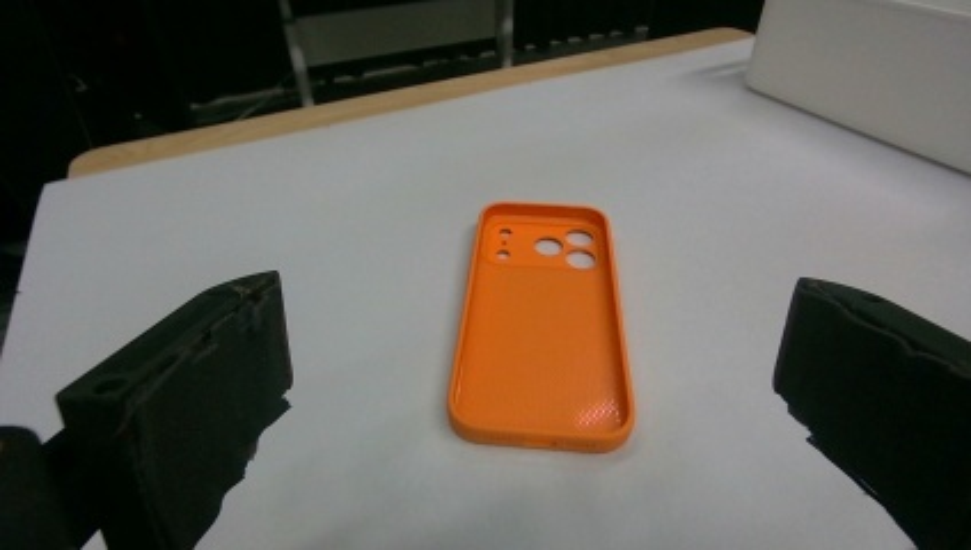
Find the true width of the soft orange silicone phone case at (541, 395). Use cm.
7.7
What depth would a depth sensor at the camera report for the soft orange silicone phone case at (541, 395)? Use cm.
21.1
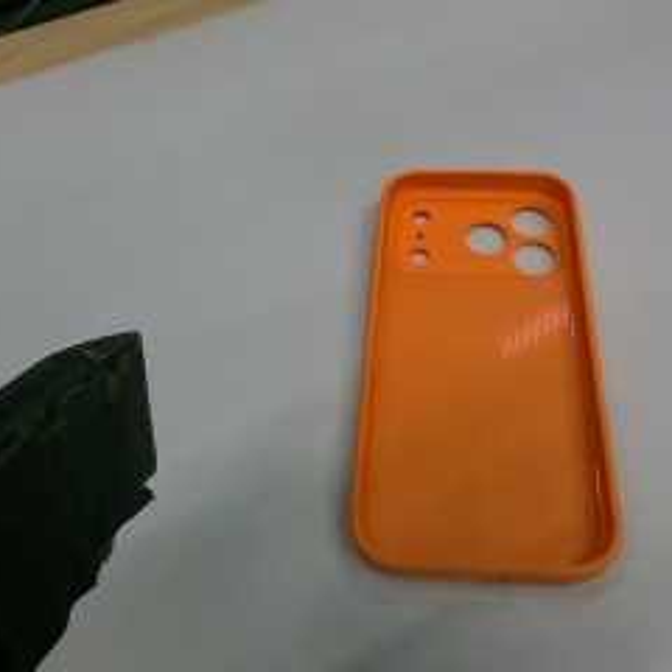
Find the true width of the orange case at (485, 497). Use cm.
7.6
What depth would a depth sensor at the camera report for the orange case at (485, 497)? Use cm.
17.9
